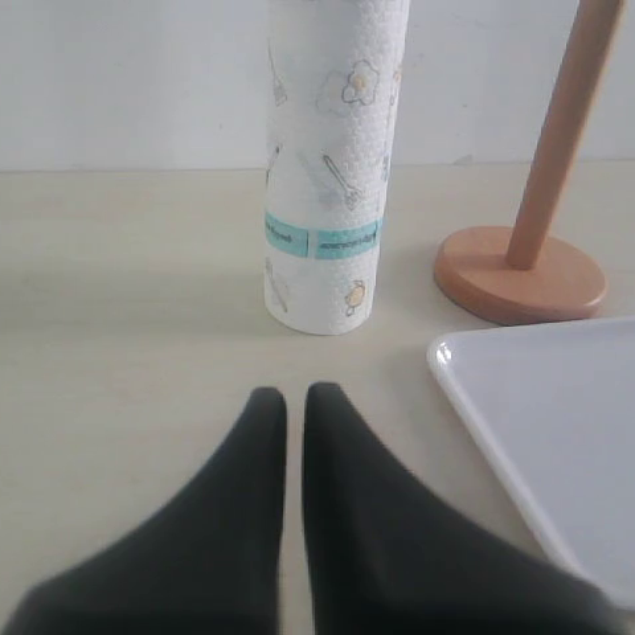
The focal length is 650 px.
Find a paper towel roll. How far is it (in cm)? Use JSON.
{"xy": [334, 49], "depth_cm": 34.6}
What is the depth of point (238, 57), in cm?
61.9
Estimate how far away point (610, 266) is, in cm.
55.1
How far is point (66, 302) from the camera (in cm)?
46.0
